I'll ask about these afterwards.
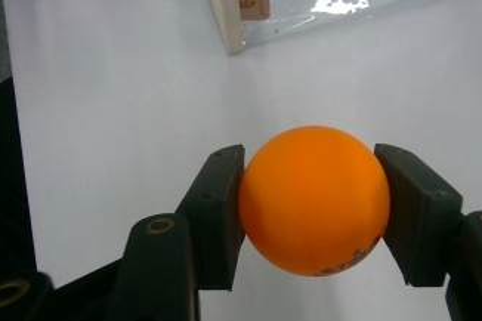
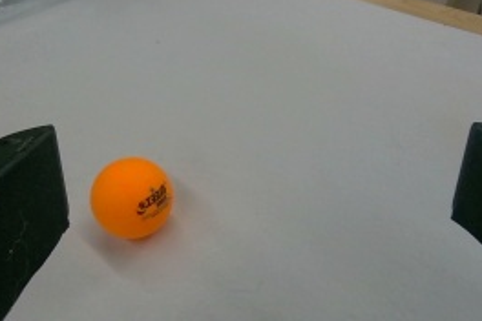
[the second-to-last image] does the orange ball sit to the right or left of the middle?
right

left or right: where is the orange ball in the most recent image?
left

